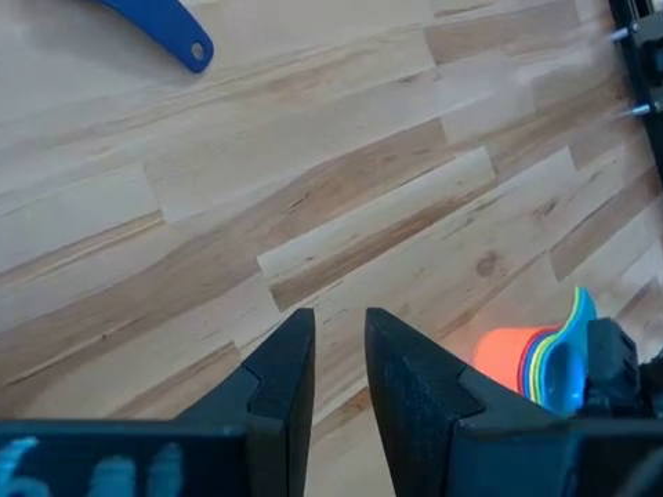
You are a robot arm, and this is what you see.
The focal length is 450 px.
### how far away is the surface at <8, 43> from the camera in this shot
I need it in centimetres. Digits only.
24.4

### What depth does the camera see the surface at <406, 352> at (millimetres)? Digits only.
81

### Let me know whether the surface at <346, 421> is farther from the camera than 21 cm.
Yes

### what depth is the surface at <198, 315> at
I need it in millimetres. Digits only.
292

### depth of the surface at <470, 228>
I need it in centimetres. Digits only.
44.3

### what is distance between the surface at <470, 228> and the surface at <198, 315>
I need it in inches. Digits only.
10.9

